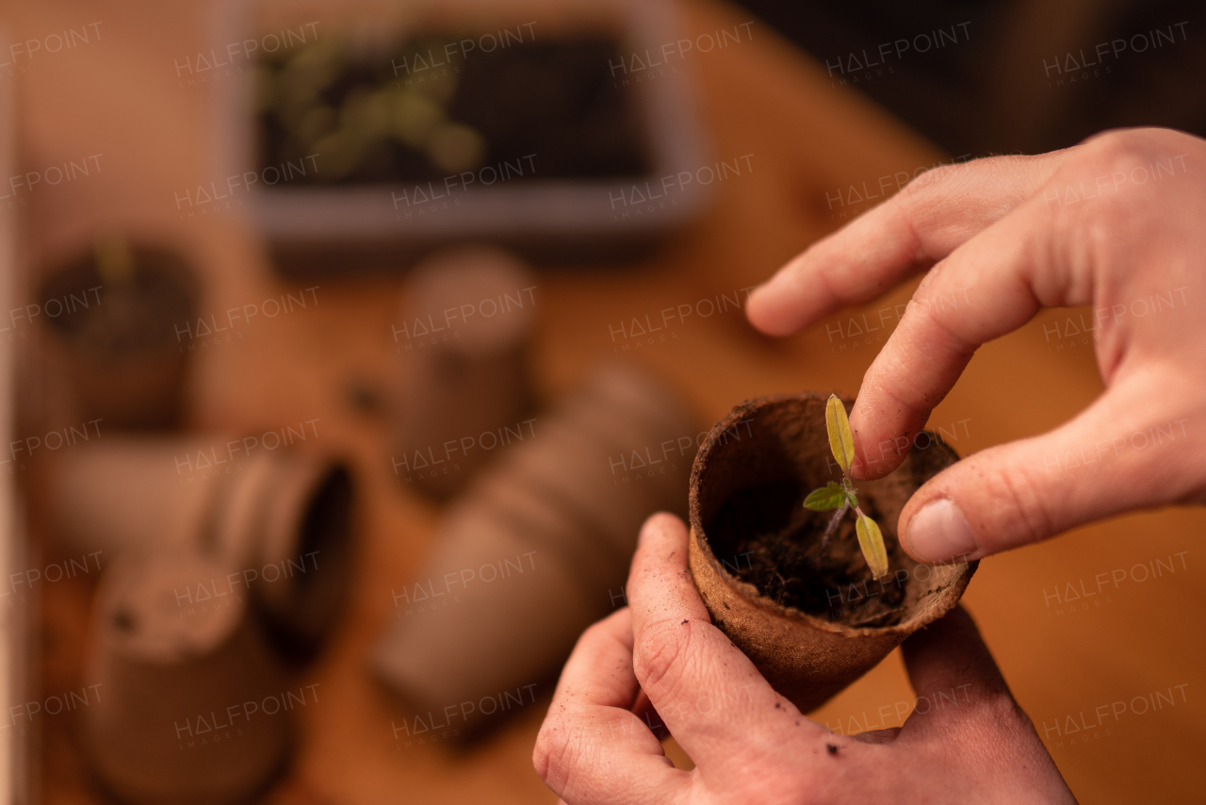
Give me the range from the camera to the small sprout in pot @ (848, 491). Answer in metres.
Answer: Roughly 0.245 meters
